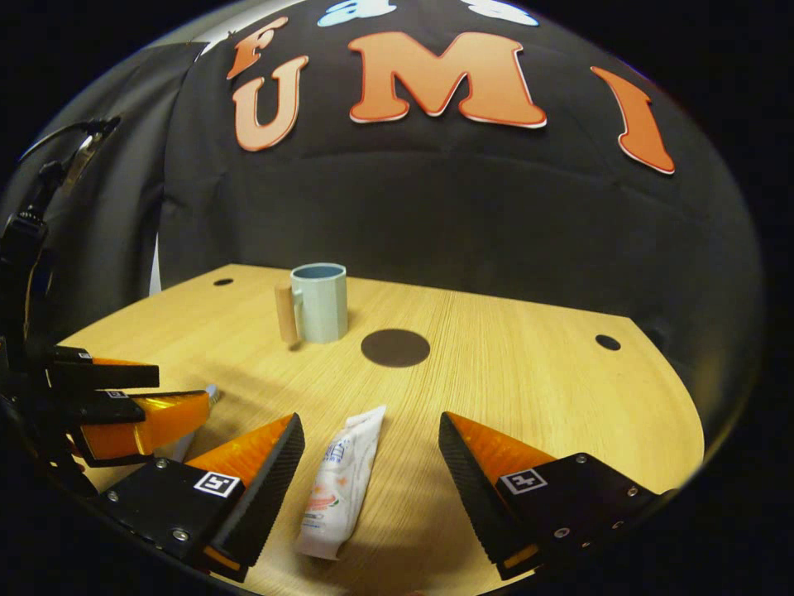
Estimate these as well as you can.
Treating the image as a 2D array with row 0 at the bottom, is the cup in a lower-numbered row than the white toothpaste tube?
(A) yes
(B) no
B
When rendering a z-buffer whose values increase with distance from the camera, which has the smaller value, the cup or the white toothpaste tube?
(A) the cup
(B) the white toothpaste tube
B
